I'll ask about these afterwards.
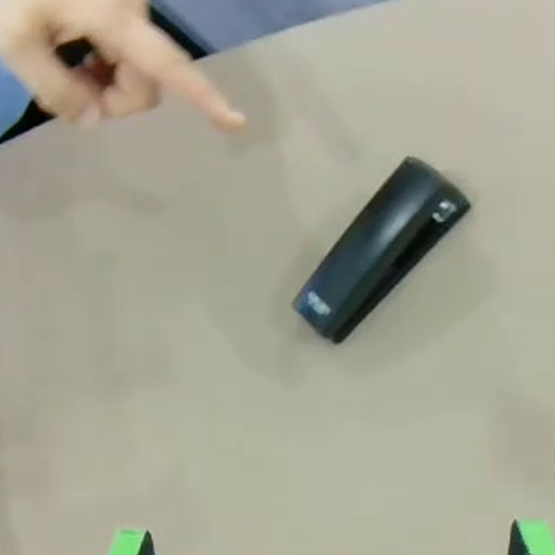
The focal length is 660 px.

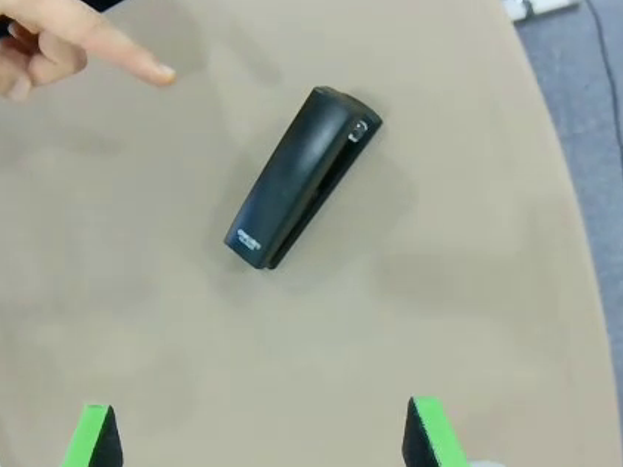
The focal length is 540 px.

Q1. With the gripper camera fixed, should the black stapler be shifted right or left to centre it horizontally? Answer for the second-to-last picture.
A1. left

